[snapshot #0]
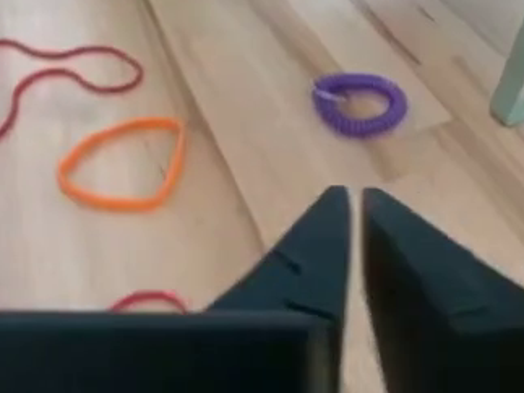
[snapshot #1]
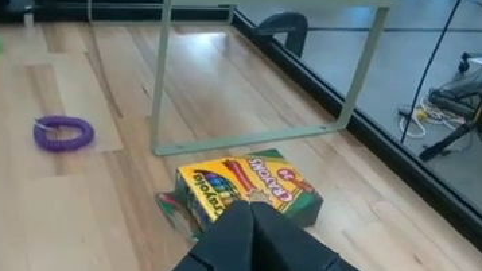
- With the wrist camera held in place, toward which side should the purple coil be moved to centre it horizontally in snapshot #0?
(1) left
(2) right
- (1) left
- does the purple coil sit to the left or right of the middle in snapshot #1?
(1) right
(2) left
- (2) left
